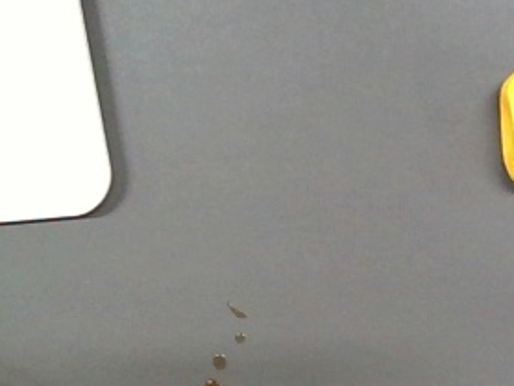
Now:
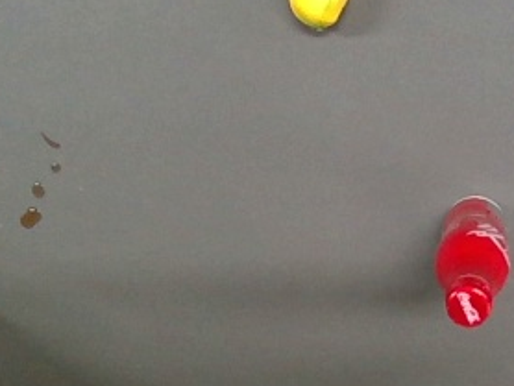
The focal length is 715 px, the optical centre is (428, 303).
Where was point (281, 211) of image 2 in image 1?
[480, 371]
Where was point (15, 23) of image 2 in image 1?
[210, 196]
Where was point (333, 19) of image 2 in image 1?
out of view
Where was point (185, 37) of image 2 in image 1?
[386, 203]
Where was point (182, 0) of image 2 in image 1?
[384, 167]
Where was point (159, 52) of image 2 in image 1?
[358, 218]
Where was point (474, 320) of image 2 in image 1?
out of view
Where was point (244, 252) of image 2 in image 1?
out of view
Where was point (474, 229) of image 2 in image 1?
out of view
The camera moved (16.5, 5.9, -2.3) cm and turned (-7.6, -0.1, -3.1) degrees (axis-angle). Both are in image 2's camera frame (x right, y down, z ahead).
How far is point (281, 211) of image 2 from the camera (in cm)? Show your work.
Same point in image 1: (480, 371)
Lens distortion: small
Without the rotation = (480, 371) rotated by (7.6, 0.1, 3.1) degrees = (480, 279)
Disparity in x = 480 - 281 = 199 px
Pixels from centre = 480 - 428 = 52 px
Depth = (focal length * move right - pixels from centre * move ahead) / disparity = (715 * 16.5 - 52 * (-2.3)) / 199 = (11797.5 - (-119.6)) / 199 = 11917.1 / 199 = 59.9 cm
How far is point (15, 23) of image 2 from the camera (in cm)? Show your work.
Same point in image 1: (210, 196)
Lens distortion: too large to triangulate
Estimated depth ≈ 55.7 cm
